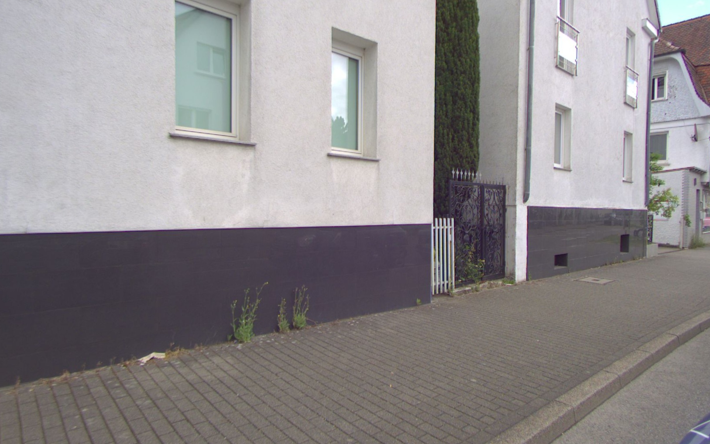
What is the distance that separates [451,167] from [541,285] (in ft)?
9.01

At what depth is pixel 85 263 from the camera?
11.5ft

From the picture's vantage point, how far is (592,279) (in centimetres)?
914

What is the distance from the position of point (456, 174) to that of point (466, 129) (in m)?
0.80

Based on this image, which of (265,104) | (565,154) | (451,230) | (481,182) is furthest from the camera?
(565,154)

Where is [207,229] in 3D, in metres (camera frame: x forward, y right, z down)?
(4.19, -1.43, 0.07)

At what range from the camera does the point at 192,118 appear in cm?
441

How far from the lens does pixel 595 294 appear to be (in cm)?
736

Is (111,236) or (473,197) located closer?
(111,236)

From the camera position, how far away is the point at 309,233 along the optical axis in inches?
196

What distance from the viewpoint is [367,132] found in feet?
19.2

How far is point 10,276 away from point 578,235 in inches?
416

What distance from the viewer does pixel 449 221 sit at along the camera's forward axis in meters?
7.05

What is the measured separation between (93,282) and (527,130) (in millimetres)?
7801

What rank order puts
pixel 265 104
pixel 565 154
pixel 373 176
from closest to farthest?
pixel 265 104 → pixel 373 176 → pixel 565 154

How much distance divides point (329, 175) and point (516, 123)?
4.90 m

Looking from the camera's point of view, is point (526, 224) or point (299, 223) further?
point (526, 224)

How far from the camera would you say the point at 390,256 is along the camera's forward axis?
590 centimetres

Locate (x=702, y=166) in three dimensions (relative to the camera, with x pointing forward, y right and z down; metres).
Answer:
(19.21, 15.49, -2.35)

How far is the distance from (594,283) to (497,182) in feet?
8.76

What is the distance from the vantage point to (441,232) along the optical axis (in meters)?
6.97

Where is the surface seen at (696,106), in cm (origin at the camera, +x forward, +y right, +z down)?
(2048, 1624, -530)
